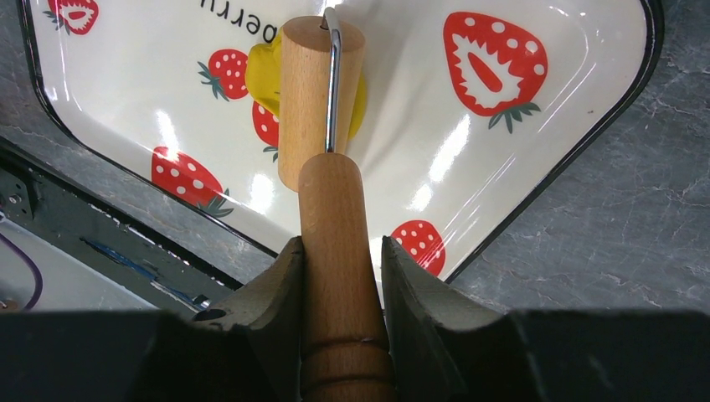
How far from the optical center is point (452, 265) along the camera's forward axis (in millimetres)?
268

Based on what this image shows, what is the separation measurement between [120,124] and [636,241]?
38.3 cm

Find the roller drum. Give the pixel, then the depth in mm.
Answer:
(306,100), 180 mm

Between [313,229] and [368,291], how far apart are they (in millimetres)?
32

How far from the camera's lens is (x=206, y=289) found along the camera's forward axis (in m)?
0.393

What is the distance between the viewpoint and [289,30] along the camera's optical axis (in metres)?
0.171

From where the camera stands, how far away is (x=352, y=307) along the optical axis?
0.111 meters

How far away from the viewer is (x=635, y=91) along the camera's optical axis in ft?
0.577

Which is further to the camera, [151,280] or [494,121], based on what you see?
[151,280]

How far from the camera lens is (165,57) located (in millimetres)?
247

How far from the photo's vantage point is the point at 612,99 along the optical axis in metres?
0.180

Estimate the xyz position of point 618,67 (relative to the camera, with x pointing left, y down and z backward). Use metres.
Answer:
(-0.127, -0.065, -0.172)

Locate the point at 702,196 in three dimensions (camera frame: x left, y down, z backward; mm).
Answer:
(-188, -3, -193)

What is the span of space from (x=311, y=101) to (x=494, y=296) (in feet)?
0.660

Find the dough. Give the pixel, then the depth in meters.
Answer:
(261,75), 0.222 meters

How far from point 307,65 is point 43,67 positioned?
26.0cm

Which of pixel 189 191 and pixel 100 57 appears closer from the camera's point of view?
pixel 100 57

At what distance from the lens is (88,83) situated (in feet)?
0.928

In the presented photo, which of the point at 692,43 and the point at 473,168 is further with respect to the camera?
the point at 473,168
